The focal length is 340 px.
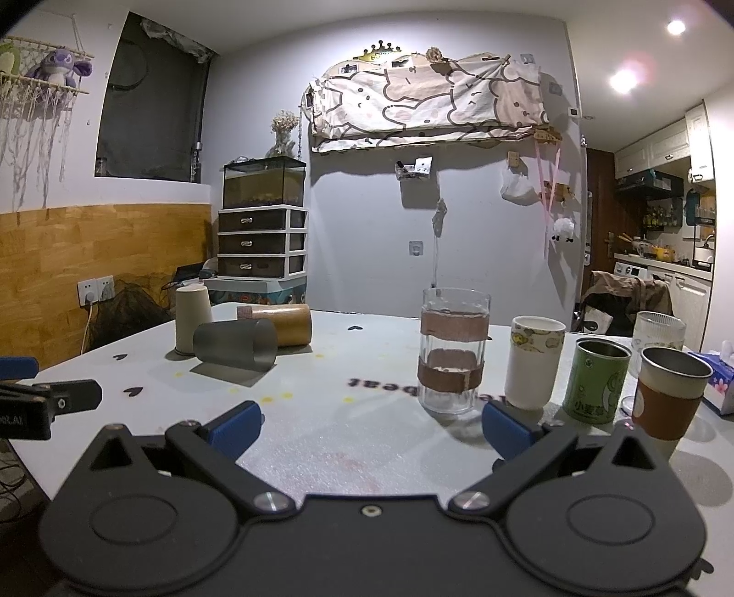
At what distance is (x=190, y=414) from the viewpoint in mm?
346

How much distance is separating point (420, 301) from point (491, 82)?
97.7 cm

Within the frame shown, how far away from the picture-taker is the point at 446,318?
1.168 ft

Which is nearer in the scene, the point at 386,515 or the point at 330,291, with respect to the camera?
the point at 386,515

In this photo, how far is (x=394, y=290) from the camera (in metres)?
1.424

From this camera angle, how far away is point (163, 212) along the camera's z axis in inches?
49.79

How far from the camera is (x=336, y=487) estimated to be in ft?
0.842

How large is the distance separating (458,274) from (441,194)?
32.9 centimetres

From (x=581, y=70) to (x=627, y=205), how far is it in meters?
1.994

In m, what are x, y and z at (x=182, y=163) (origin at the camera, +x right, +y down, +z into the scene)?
(-0.975, -0.788, 1.407)

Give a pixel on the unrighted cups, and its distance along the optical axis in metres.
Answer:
(235, 343), 0.450 metres

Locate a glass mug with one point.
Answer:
(453, 352)

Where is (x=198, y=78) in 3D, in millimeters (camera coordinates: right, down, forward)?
(-965, -1319, 1340)

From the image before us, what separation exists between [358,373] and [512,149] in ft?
3.742

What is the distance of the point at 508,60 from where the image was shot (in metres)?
1.033

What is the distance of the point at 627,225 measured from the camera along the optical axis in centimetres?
274.3

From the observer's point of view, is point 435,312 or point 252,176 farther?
point 252,176

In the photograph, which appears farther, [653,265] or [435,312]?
[653,265]

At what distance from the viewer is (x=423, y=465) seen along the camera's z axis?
11.27 inches
